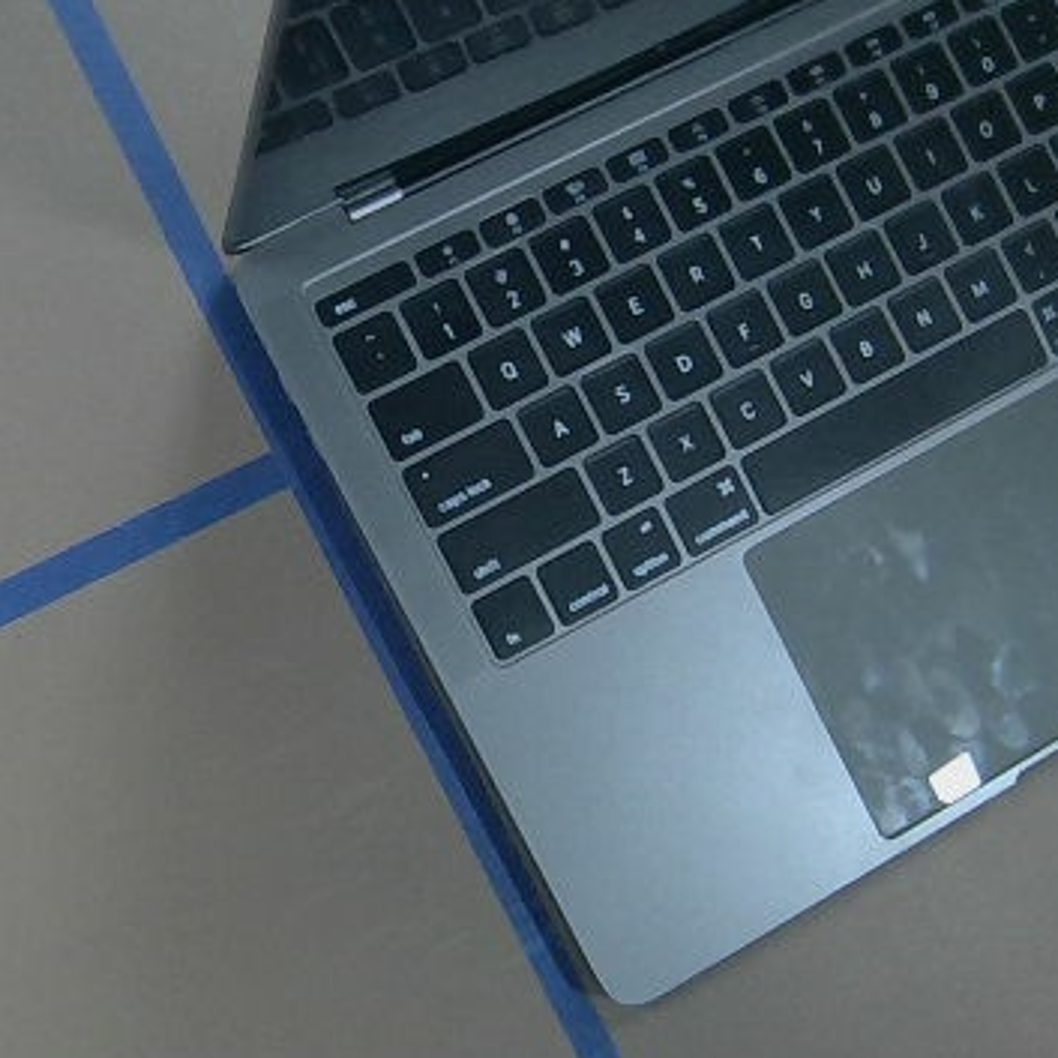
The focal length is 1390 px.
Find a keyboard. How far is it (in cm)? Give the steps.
Position in the image: (609, 376)
Opposite edges: (733, 96), (911, 439)
Span in pixels = sqrt((911 - 733)**2 + (439 - 96)**2) = 386 px
Physical span ~ 10.1 cm
Depth = focal length * physical span / span in pixels = 1390 * 10.1 / 386 = 36.4 cm
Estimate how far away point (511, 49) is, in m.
0.32
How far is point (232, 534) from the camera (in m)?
0.34
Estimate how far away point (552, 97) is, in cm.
34.9
